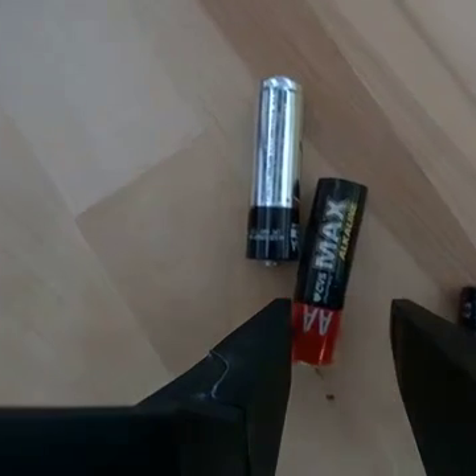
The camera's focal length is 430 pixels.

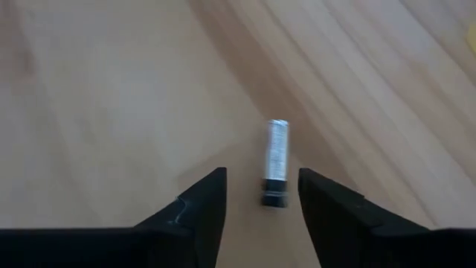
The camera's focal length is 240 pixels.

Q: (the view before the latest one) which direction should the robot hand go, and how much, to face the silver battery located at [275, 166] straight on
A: 1.8 centimeters to the left, then 3.4 centimeters up
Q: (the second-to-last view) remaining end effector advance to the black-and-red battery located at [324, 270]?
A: about 0.9 centimeters
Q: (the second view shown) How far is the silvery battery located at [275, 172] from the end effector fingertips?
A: about 3.0 centimeters
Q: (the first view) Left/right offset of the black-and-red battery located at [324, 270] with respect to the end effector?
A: 0.4 centimeters to the left
